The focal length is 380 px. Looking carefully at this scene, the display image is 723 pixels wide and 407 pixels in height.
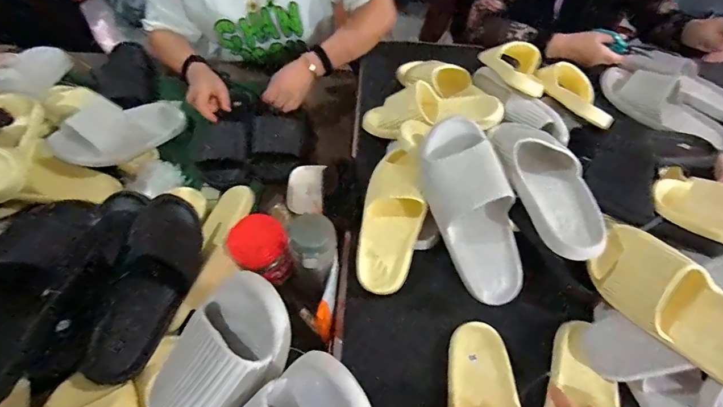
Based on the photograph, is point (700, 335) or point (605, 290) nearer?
point (700, 335)

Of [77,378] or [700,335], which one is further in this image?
[77,378]

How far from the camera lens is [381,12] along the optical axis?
2.828 ft

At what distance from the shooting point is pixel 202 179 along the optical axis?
831 millimetres

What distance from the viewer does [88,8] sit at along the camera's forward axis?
2.260 metres

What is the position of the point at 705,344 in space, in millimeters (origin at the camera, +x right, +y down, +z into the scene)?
(400, 164, 413)

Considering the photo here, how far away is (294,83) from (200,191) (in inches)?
12.21

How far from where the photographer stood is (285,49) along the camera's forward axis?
0.946 m

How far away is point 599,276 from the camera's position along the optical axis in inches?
19.68

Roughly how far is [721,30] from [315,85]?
33.79 inches

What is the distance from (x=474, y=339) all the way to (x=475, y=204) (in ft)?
0.633

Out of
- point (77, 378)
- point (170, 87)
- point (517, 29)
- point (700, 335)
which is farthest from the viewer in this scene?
point (170, 87)

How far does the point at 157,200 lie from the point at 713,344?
77.2 centimetres

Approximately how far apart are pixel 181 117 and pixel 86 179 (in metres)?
0.227

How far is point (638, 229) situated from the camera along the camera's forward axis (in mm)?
486

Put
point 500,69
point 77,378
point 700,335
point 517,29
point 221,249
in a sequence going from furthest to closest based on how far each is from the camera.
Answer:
point 517,29 > point 500,69 > point 221,249 > point 77,378 > point 700,335

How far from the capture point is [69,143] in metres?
0.725

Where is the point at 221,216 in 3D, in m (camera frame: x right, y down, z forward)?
(-0.247, 0.022, 0.713)

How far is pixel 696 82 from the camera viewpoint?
76.9 cm

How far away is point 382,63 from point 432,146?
37.5cm

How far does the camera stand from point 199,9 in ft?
3.162

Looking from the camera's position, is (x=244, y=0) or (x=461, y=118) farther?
(x=244, y=0)

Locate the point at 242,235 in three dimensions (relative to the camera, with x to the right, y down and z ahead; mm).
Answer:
(-186, 50, 633)
